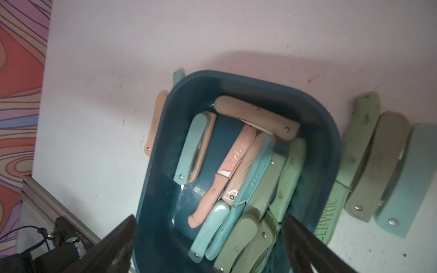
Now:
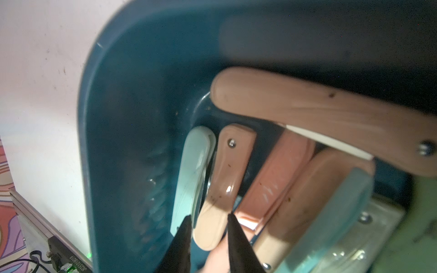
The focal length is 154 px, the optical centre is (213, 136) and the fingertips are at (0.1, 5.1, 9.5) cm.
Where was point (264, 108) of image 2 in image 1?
[235, 112]
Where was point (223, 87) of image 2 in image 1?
[219, 103]
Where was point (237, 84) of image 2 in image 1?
[225, 102]
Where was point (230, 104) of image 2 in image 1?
[222, 109]
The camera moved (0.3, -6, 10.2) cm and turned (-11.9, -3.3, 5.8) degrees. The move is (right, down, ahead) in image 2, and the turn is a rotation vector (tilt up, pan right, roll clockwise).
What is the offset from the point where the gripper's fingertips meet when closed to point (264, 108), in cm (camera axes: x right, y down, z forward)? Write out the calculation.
Match in image 1: (235, 112)
Lens distortion: small, but non-square pixels can throw off triangulation
Depth by eye ≈ 7.7 cm
Right of the camera = (x − centre x) × depth / focal length = (264 − 213) × 7.7 / 154 = 2.5 cm
Down from the camera = (y − centre y) × depth / focal length = (108 − 136) × 7.7 / 154 = -1.4 cm
Offset = (right, down, depth) − fingertips = (2.5, -1.4, 7.7) − (0.1, 5.1, 9.5) = (2.4, -6.5, -1.8) cm
Between the fingers? no
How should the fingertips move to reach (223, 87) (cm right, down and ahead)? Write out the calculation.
Match in image 1: (219, 103)
Lens distortion: small, but non-square pixels can throw off triangulation
Depth by eye ≈ 8.0 cm
Right of the camera ≈ 0.5 cm
Down from the camera ≈ -2.3 cm
Offset = (right, down, depth) − fingertips = (0.5, -2.3, 8.0) − (0.1, 5.1, 9.5) = (0.4, -7.4, -1.5) cm
Between the fingers? no
